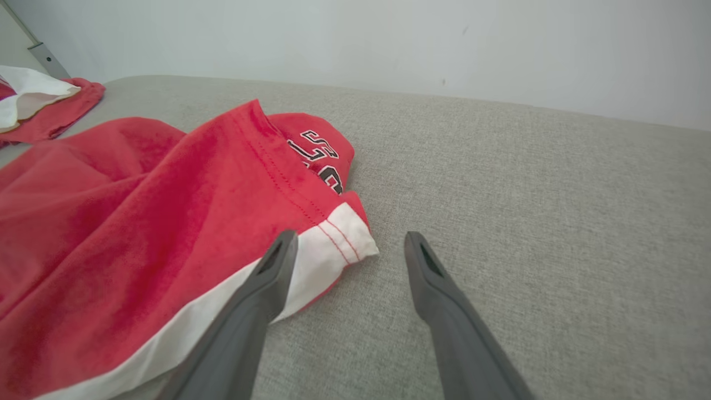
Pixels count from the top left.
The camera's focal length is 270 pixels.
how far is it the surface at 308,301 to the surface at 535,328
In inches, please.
4.2 in

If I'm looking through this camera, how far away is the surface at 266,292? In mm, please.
78 mm

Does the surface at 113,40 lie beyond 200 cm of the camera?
no

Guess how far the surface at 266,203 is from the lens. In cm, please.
13.0 cm

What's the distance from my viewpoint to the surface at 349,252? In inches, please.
4.6 in

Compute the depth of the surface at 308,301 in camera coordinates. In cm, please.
13.3 cm

